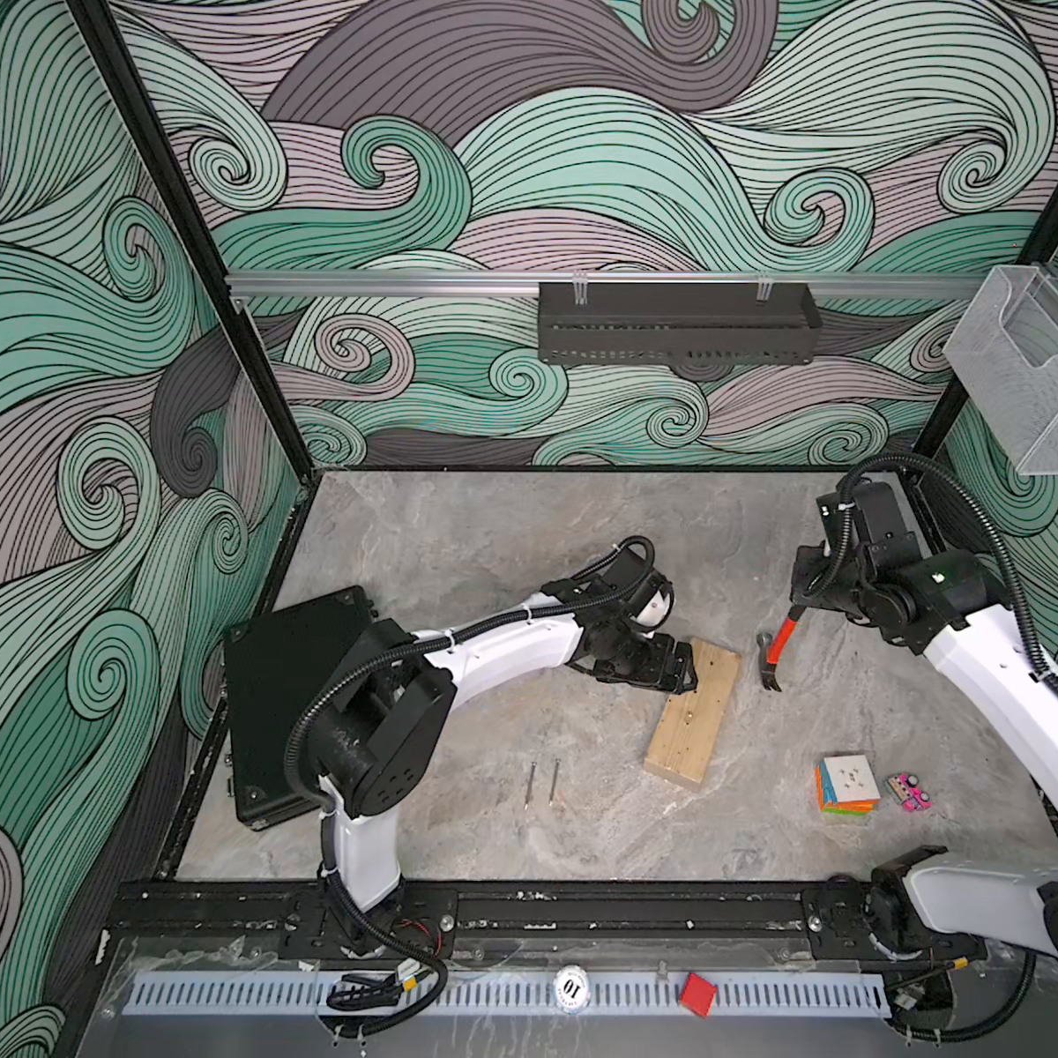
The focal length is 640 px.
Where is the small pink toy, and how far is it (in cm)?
(905, 786), 83.0 cm
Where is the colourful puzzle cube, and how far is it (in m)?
(844, 786), 0.803 m
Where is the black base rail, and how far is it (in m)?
(808, 917), 0.749 m
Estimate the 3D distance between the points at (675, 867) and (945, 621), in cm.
49.4
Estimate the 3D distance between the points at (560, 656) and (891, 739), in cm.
55.4
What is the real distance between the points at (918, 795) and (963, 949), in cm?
16.3
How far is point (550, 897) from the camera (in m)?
0.778
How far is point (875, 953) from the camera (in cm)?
72.9
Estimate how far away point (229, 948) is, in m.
0.729
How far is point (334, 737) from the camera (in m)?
0.497
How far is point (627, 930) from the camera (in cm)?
75.9
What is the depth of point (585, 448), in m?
1.250
